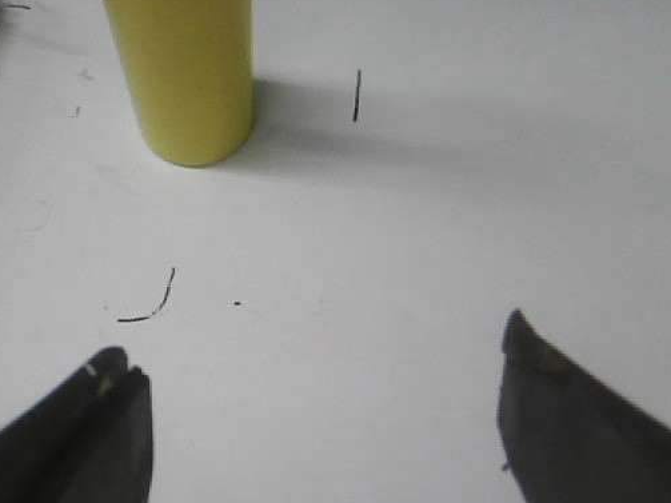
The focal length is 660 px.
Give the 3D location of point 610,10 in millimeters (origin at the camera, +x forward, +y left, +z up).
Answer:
(435, -181, 159)

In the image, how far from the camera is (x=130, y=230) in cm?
33.2

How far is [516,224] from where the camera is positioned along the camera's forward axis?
0.36 m

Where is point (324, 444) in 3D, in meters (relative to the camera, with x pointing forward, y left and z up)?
(0.301, 0.005, -0.086)

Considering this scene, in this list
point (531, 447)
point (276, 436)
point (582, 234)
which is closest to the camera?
point (531, 447)

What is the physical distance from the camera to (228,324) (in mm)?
319

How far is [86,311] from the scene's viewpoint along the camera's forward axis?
0.31 m

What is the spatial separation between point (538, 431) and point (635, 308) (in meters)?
0.28

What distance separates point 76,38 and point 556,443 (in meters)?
0.37

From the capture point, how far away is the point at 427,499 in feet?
0.97

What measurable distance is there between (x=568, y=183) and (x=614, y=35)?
122mm

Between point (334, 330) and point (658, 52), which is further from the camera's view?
point (658, 52)

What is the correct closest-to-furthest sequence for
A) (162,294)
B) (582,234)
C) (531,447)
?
(531,447) < (162,294) < (582,234)

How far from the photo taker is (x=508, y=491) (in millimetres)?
302

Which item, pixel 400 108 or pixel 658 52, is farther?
pixel 658 52

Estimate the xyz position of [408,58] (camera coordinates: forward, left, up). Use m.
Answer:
(0.400, -0.045, 0.119)

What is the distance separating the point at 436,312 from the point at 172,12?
0.617ft

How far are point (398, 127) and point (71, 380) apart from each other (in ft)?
1.00

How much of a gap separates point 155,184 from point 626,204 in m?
0.26

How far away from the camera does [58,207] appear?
33.2 cm

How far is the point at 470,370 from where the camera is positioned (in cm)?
32.4

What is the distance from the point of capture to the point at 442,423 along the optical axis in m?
0.31

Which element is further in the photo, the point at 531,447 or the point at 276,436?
the point at 276,436
